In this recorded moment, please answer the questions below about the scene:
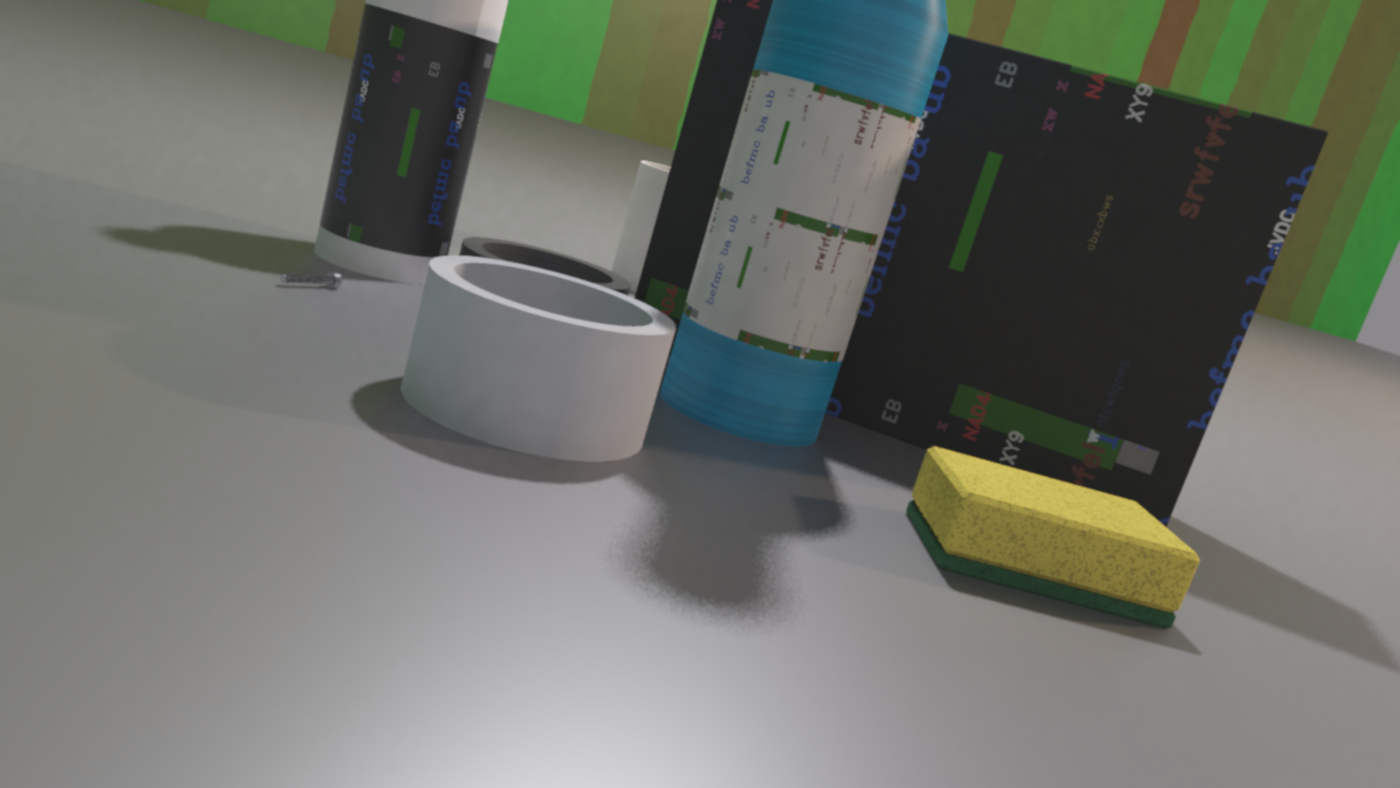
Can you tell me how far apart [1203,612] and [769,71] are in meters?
0.276

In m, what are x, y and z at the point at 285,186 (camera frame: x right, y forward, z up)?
(-0.287, 0.780, 0.144)

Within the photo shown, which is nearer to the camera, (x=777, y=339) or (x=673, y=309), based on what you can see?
(x=777, y=339)

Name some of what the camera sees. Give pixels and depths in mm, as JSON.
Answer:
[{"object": "sponge", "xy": [1049, 538], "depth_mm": 392}]

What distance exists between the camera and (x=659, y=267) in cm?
59.8

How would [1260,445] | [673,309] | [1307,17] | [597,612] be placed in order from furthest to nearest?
[1307,17], [1260,445], [673,309], [597,612]

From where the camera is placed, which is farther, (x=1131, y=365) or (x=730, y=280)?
(x=1131, y=365)

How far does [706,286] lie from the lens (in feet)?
1.609

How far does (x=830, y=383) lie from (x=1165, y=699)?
20.8 centimetres

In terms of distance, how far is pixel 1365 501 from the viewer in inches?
31.72

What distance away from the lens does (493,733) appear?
0.222 meters

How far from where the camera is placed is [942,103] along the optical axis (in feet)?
1.773

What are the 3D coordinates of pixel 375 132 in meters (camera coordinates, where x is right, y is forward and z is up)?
(-0.164, 0.569, 0.132)

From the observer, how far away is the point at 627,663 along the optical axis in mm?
265

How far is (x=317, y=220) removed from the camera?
692mm

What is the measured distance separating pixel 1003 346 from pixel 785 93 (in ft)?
0.566

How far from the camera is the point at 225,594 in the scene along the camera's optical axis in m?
0.243

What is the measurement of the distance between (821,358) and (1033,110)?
0.529ft
